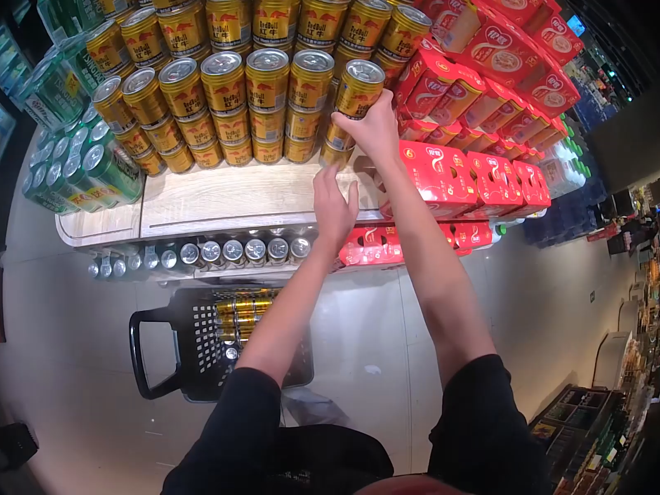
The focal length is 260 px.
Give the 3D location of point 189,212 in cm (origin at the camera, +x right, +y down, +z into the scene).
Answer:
(-28.8, -7.4, 46.5)

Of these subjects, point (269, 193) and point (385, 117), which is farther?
point (269, 193)

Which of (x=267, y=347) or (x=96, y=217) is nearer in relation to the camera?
(x=267, y=347)

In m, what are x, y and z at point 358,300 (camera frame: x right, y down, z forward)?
(0.157, 0.294, 1.394)

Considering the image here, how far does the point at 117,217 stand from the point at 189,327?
0.474 metres

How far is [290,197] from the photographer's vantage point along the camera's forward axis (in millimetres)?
520

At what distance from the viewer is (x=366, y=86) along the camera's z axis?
1.043 feet

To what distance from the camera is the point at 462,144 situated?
52.2cm

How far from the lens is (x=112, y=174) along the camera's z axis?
331 mm

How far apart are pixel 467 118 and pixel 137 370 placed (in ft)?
3.073

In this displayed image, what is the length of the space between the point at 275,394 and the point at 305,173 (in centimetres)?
43.4

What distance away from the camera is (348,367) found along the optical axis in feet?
4.575

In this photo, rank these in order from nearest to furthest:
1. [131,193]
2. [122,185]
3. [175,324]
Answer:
[122,185]
[131,193]
[175,324]

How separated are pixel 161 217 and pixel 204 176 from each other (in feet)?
0.421

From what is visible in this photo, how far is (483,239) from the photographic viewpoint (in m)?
0.823

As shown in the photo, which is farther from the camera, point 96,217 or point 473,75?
point 96,217

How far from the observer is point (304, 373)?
34.85 inches

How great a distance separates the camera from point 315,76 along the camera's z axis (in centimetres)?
30.0

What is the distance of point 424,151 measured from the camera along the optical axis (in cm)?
46.6

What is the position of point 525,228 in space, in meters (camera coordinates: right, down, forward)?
(1.814, -0.175, 1.833)

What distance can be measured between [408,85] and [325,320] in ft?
4.077

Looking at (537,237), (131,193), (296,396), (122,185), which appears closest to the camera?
(122,185)

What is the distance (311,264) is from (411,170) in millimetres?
254
